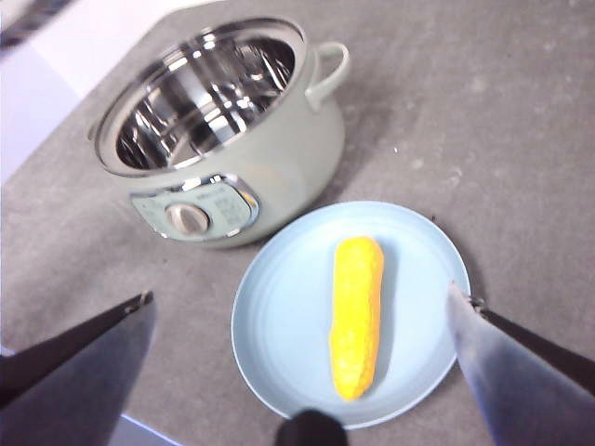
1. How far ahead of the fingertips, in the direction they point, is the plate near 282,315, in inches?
Around 8.1 inches to go.
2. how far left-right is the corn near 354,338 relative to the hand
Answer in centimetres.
That's 3.7 centimetres to the right.
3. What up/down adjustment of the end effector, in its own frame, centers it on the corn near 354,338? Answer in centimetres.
The gripper's vertical error to the corn near 354,338, expressed in its own frame, is 12.0 centimetres down.
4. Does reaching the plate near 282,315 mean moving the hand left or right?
I'd say left.
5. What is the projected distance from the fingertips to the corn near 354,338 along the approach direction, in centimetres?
Around 14.2 centimetres to go.
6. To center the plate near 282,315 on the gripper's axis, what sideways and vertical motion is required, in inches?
Shift 0.8 inches to the left and 5.6 inches down.
